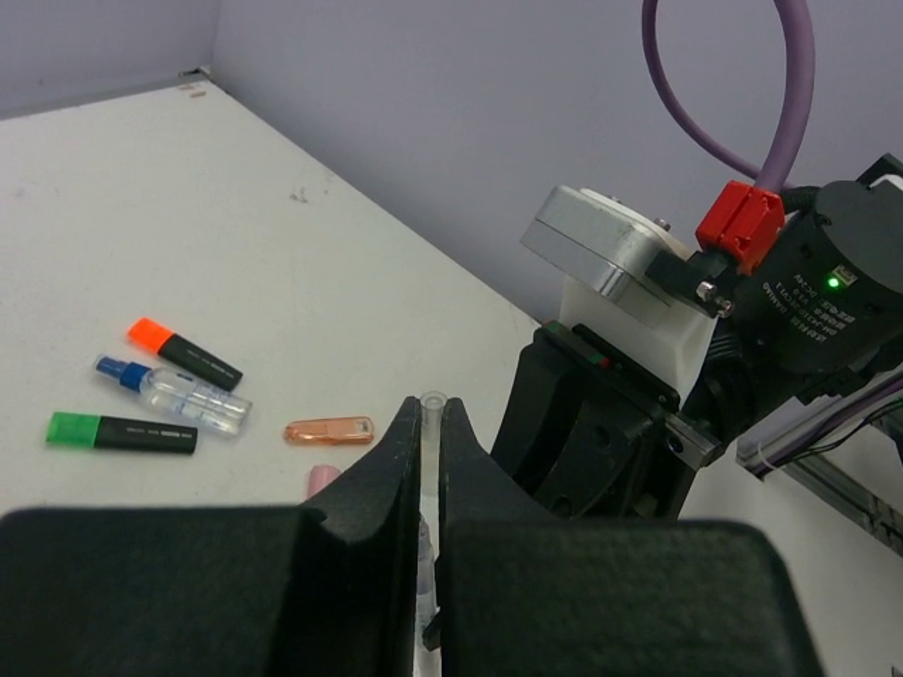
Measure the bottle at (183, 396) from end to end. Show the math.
True size: about 12.9 cm
Edge pixels: (95, 365), (244, 418)
Apparent size = sqrt((244 - 95)^2 + (418 - 365)^2) = 158 px
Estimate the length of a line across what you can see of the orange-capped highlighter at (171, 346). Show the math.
True size: about 10.7 cm
Edge pixels: (133, 326), (237, 382)
Apparent size = sqrt((237 - 133)^2 + (382 - 326)^2) = 118 px
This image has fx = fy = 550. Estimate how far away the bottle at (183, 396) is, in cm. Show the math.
Depth = focal length * true size / apparent size = 550 * 12.9 / 158 = 44.9 cm
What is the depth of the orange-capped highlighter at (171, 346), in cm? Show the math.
Depth = focal length * true size / apparent size = 550 * 10.7 / 118 = 49.9 cm
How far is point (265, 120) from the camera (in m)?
0.881
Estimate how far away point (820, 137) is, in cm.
57.1
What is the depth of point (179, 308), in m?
0.551
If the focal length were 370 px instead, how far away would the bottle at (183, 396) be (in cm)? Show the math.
Depth = focal length * true size / apparent size = 370 * 12.9 / 158 = 30.2 cm
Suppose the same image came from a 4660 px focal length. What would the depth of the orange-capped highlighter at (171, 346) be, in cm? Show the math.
Depth = focal length * true size / apparent size = 4660 * 10.7 / 118 = 422.6 cm
